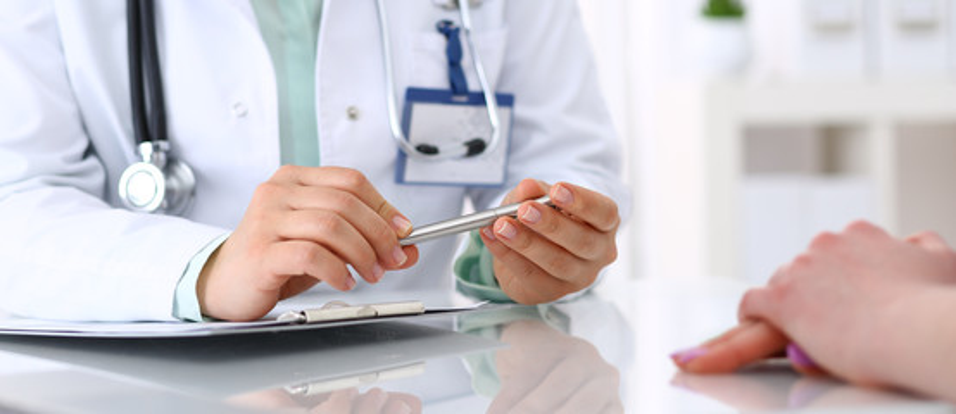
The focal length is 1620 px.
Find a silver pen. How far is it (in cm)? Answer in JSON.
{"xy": [465, 223], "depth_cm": 104.8}
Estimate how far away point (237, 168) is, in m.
1.40
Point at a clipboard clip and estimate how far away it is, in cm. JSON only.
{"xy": [351, 313], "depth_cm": 99.1}
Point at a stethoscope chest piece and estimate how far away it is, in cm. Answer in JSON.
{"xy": [157, 183], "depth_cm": 130.1}
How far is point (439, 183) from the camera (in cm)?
149.1
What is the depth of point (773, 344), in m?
0.90
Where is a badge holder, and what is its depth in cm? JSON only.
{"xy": [454, 130], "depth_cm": 149.7}
